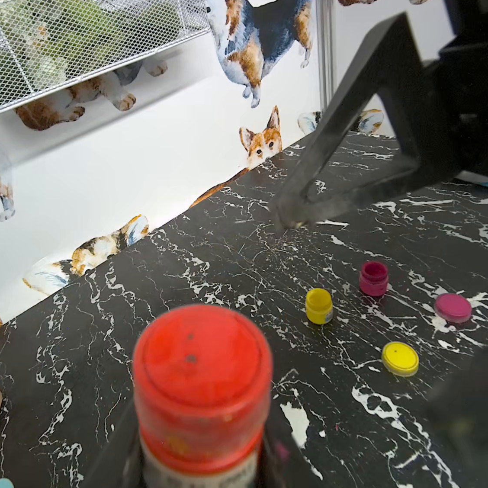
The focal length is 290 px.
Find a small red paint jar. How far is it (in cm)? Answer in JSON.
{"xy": [374, 271], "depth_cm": 39.4}
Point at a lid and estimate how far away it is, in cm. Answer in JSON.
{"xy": [400, 359], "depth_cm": 31.7}
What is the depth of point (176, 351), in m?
0.07
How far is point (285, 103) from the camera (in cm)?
82.6
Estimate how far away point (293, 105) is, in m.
0.84
